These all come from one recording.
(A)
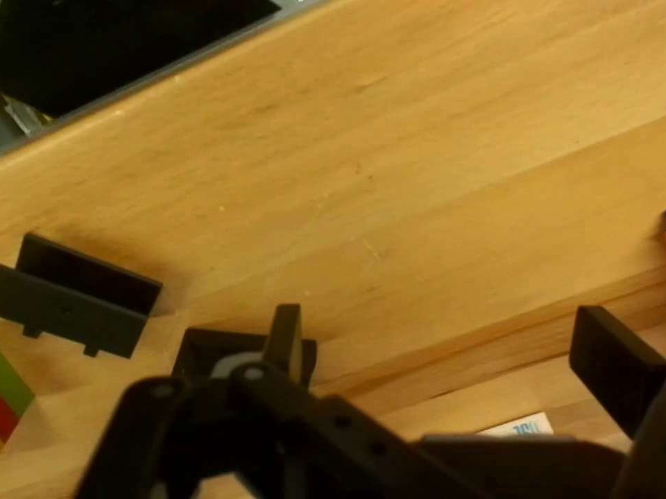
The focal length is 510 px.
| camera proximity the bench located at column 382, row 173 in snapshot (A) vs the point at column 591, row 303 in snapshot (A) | The bench located at column 382, row 173 in snapshot (A) |
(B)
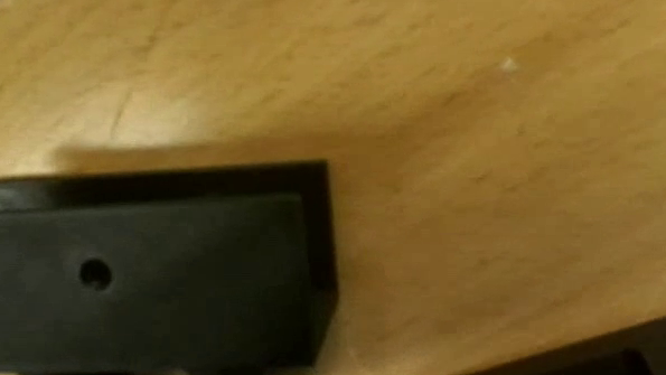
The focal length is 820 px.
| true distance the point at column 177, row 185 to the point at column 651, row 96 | 9.4 centimeters |
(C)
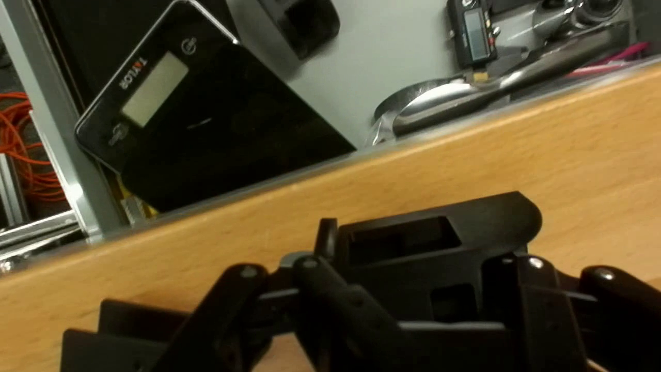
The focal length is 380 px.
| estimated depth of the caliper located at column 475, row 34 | 32.2 centimeters |
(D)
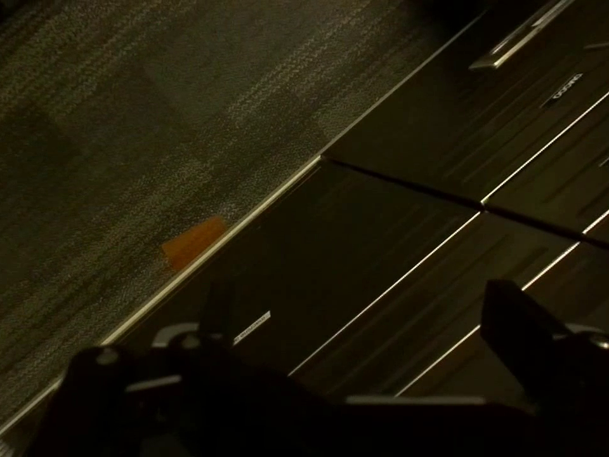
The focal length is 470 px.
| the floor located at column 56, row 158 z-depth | 82.1 centimeters |
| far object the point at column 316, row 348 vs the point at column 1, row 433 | The point at column 1, row 433 |
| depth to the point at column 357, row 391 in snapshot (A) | 35.4 centimeters |
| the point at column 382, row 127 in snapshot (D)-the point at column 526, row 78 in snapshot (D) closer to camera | The point at column 526, row 78 in snapshot (D) |
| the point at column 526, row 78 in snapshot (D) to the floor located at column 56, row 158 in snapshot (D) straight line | 75.4 centimeters |
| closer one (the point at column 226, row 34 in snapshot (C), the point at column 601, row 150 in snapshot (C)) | The point at column 601, row 150 in snapshot (C) |
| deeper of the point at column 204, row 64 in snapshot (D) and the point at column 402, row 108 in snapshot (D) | The point at column 204, row 64 in snapshot (D) |
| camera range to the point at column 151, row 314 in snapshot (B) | 14.7 centimeters |
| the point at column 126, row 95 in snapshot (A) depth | 24.9 centimeters |
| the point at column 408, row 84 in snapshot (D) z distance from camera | 75.4 centimeters |
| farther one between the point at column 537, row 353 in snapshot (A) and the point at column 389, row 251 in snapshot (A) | The point at column 537, row 353 in snapshot (A) |
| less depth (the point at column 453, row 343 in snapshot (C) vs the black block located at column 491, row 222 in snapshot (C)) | The point at column 453, row 343 in snapshot (C) |
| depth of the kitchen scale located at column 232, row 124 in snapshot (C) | 31.0 centimeters |
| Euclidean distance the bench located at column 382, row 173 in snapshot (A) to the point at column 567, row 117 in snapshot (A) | 9.8 centimeters |
